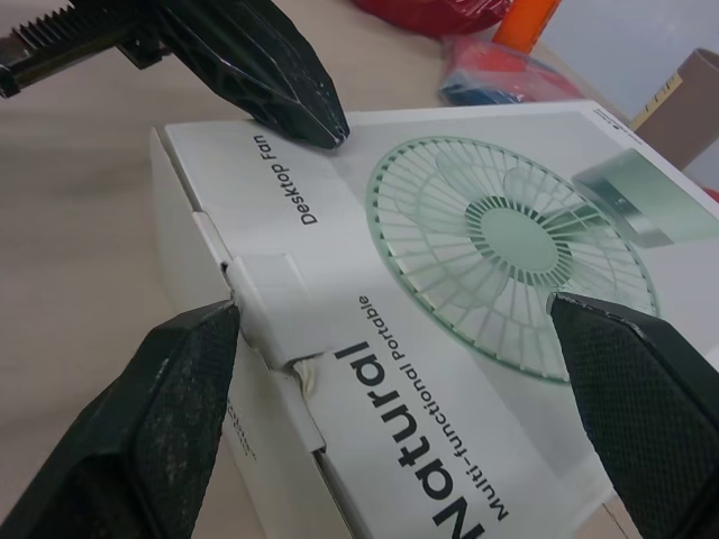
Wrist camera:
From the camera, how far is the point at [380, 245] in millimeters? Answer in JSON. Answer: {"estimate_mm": 134}
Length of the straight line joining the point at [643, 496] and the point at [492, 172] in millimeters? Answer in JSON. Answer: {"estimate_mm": 132}
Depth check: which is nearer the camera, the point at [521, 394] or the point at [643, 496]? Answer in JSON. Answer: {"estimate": "point at [643, 496]"}
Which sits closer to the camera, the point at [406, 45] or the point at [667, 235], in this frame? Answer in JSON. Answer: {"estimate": "point at [667, 235]"}
